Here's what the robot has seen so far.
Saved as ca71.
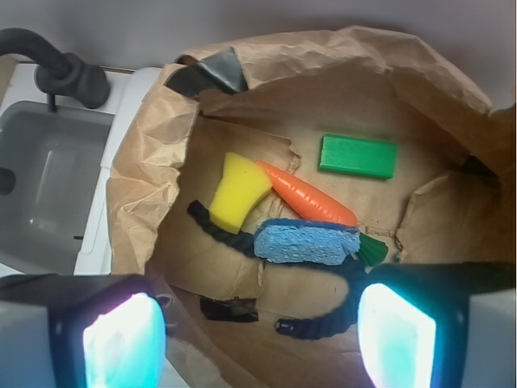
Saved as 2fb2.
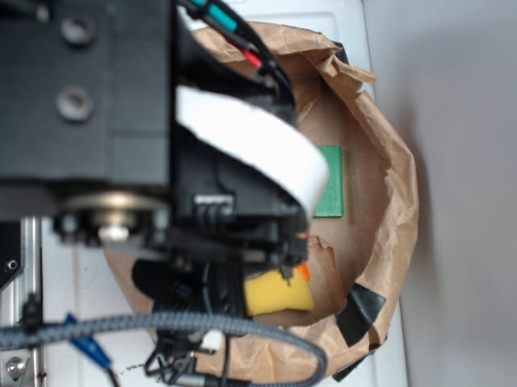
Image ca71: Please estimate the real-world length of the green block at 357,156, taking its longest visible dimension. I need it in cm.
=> approximately 6.3 cm
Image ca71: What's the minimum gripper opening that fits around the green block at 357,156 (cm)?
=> approximately 3.1 cm
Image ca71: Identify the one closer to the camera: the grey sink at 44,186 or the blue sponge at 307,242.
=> the blue sponge
